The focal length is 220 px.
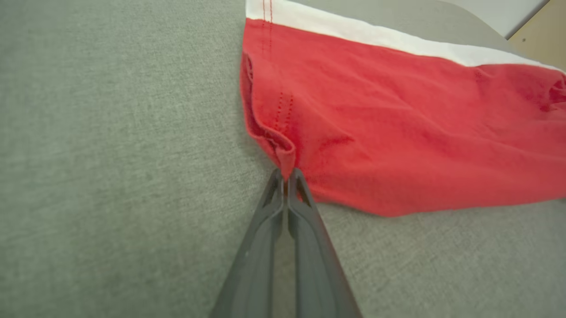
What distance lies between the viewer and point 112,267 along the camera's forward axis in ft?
0.229

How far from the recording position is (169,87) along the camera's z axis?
4.36 inches

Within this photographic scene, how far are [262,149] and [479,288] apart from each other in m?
0.123

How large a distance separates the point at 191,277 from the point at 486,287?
0.135m

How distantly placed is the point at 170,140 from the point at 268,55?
8.3cm

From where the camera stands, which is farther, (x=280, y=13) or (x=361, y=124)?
(x=280, y=13)

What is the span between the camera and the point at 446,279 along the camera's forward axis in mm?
95

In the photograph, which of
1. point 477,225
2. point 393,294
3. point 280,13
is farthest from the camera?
point 280,13

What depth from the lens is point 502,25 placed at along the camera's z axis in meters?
0.788

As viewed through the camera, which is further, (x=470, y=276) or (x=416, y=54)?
(x=416, y=54)

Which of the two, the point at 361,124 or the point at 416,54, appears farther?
the point at 416,54

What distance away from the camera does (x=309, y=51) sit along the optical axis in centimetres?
15.1

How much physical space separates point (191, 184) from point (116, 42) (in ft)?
0.337

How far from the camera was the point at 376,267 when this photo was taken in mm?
89

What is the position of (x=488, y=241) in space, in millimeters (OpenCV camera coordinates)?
(111, 48, 110)

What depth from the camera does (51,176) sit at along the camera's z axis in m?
0.079

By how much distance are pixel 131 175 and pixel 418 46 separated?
235 millimetres

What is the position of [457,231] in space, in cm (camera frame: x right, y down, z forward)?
(9.1, 4.0, 10.8)

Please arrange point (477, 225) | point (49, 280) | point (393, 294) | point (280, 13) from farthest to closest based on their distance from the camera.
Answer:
point (280, 13)
point (477, 225)
point (393, 294)
point (49, 280)

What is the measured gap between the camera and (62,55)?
109 millimetres

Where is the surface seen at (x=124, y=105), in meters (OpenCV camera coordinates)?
(-0.073, -0.022, 0.100)

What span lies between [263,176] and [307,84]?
0.067 metres

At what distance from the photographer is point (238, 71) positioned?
127 mm
